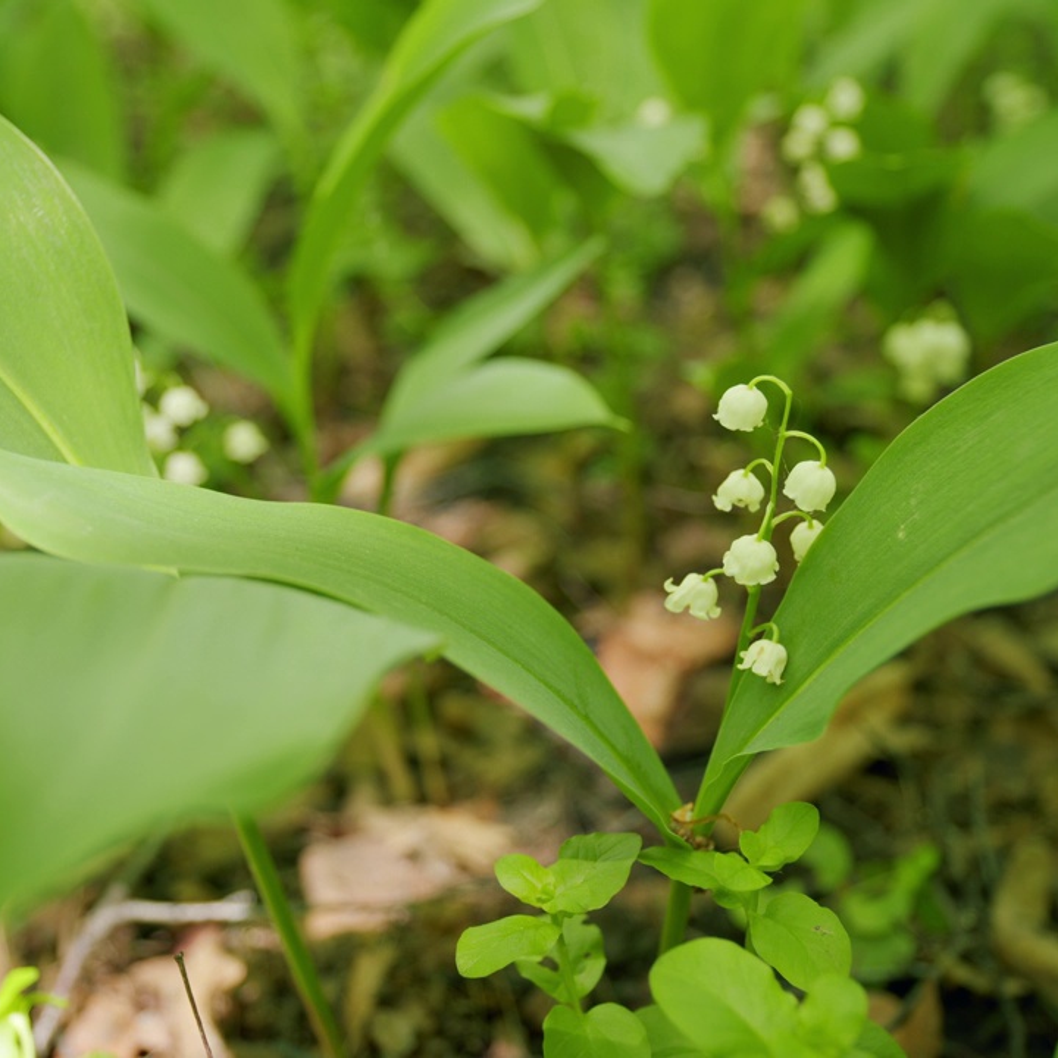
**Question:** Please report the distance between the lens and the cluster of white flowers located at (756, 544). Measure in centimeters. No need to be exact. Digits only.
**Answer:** 21

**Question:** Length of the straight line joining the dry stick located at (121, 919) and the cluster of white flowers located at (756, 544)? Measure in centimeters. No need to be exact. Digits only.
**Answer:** 18

